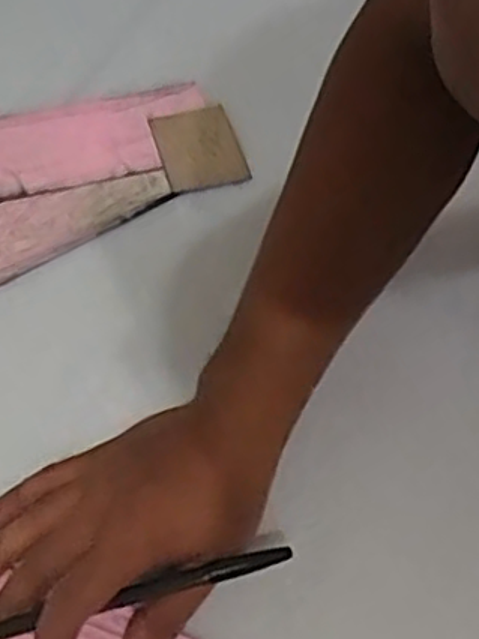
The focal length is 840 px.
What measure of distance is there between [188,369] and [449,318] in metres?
0.163

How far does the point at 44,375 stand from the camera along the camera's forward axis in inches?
19.23

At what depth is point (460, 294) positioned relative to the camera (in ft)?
1.746

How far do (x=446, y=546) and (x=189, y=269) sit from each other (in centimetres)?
22.0

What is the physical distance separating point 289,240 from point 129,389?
132 millimetres

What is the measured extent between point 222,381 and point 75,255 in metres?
0.152

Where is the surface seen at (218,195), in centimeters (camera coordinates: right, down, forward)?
(-1.4, -8.5, 56.8)

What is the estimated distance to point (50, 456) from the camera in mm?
462

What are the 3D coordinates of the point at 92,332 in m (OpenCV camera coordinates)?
(-0.089, 0.007, 0.507)

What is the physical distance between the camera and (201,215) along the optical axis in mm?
560

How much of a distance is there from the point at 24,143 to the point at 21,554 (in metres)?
0.281

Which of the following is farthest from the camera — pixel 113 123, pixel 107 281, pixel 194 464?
pixel 113 123

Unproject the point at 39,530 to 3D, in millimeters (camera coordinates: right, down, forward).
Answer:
(-99, 103, 426)

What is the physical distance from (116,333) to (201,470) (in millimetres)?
126

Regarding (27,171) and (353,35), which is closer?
(353,35)

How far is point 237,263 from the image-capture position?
54.1cm

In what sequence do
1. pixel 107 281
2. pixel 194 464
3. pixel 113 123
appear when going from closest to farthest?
pixel 194 464
pixel 107 281
pixel 113 123

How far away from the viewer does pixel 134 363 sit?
0.501 meters

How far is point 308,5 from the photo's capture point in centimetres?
66.4

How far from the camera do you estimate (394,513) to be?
46.5 centimetres

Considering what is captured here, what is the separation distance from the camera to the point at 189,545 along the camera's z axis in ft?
1.348
